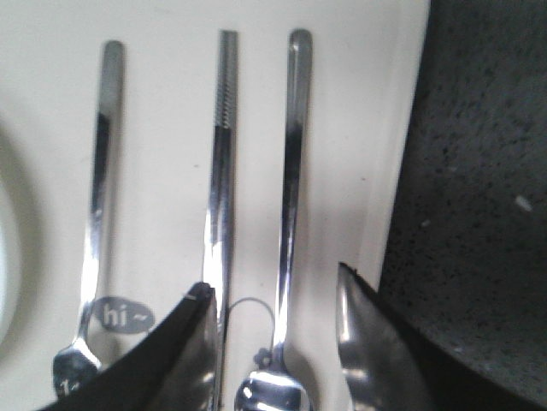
What's the spatial distance between point <102, 133> and point <255, 110>? [cm] No need to be exact. Don't use digits.
Answer: Seven centimetres.
Would point <147, 168> be farther from the viewpoint than point <202, 375>? (Y/N)
Answer: Y.
Say the depth of point <255, 110>. [cm] No need to be exact. Don't use digits.
Answer: Eighteen centimetres.
How much further away from here is point <464, 175> than point <173, 391>? [cm] No need to be exact. Don't use digits.
Answer: Ten centimetres.
Give me the depth of point <102, 133>. [cm] No need to be exact. Don't use digits.
Answer: Nineteen centimetres.
Can you tell if point <14, 230> is more than 9 centimetres away from the camera? (Y/N)
Answer: Y.
